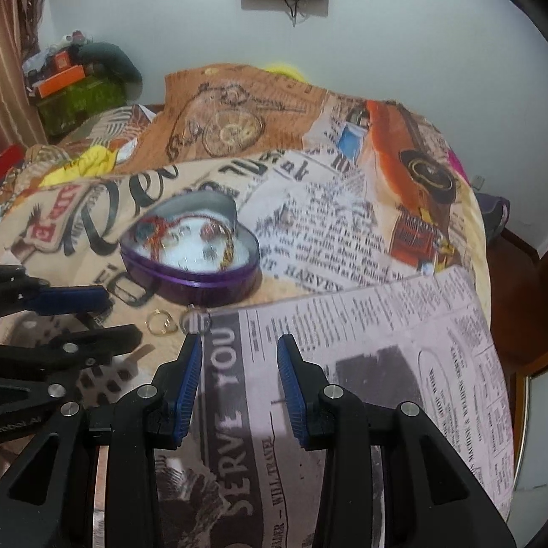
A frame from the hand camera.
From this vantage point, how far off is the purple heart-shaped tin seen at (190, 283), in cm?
16.6
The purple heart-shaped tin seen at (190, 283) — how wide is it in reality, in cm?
9.9
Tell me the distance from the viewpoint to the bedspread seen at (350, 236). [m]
0.219
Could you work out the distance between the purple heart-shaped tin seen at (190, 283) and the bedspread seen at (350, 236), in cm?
15.0
